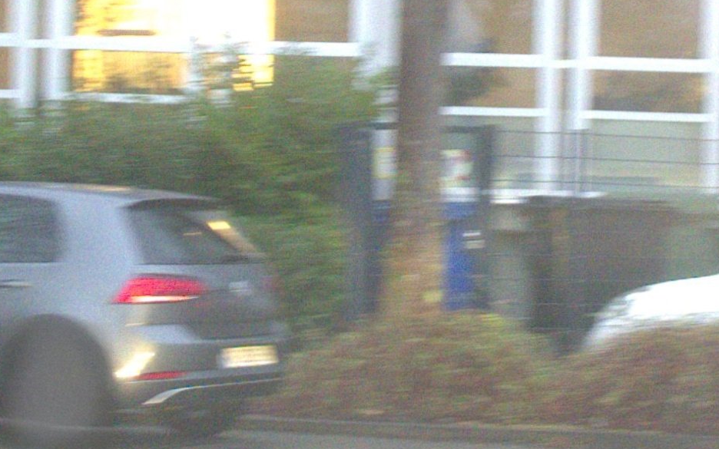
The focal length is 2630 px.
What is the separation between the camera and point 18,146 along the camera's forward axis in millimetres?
24589

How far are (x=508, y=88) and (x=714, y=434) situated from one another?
14.0 m

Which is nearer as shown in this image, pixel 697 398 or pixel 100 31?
pixel 697 398

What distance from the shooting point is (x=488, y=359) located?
1646 centimetres

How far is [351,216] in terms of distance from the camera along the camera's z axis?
71.4 feet

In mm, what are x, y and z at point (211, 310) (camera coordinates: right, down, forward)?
(-799, 461, 14225)

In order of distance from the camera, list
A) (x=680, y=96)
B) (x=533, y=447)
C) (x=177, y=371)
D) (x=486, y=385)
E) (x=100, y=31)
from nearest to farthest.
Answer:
(x=177, y=371), (x=533, y=447), (x=486, y=385), (x=680, y=96), (x=100, y=31)

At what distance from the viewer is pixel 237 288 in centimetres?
1432

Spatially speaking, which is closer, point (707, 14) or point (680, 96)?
point (680, 96)

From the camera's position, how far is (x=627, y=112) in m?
28.6

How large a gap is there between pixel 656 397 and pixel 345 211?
6.39 meters

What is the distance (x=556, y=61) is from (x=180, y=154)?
8.24m

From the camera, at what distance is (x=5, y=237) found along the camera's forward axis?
14384 mm

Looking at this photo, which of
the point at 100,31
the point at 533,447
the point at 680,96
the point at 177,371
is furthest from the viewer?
the point at 100,31

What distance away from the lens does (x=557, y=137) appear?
94.2 ft

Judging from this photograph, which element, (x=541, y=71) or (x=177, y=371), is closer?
(x=177, y=371)

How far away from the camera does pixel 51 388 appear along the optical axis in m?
14.2

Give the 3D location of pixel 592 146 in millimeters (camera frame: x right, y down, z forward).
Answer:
(2541, -840, 28678)

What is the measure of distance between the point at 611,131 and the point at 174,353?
603 inches

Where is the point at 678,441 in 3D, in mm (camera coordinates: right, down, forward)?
(1813, 1225, 15011)

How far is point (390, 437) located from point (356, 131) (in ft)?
23.4

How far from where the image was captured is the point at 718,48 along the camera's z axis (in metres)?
33.5

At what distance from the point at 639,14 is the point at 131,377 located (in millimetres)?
20479
